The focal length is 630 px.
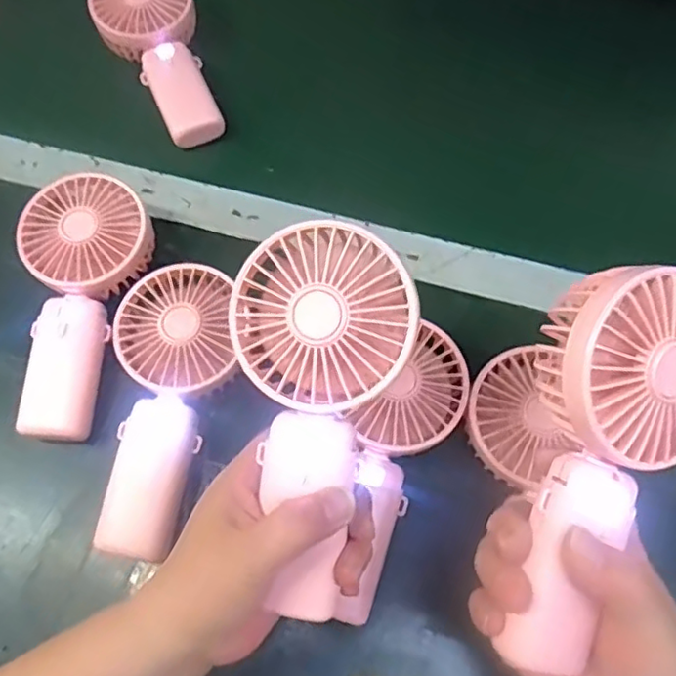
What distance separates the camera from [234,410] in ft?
1.394

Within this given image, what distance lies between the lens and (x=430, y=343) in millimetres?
403

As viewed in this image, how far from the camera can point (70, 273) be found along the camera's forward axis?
1.394 ft

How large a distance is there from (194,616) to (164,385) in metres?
0.154

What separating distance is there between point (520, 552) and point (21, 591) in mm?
299

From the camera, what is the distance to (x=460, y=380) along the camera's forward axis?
15.43 inches

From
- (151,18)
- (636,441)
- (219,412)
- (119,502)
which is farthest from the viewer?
(151,18)

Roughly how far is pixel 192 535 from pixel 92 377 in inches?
6.65

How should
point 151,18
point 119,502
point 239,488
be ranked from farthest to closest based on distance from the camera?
point 151,18 → point 119,502 → point 239,488

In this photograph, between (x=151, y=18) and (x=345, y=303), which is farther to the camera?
(x=151, y=18)

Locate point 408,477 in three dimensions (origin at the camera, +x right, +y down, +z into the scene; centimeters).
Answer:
(4.5, 8.8, 40.0)

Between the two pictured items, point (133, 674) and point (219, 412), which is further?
point (219, 412)

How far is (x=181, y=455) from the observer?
0.388 metres

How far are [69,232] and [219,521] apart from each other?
0.244 meters

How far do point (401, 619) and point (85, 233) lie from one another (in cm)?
32.6

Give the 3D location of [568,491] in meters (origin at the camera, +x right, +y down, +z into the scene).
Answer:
(0.101, 0.067, 0.277)

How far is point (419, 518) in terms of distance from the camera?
0.399m

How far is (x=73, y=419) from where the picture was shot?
402mm

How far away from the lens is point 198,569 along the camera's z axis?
11.02 inches

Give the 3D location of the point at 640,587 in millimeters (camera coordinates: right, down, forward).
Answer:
(121, 99, 254)

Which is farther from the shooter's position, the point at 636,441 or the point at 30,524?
the point at 30,524

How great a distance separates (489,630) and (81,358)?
0.292 meters

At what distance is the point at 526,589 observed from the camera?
0.273 meters
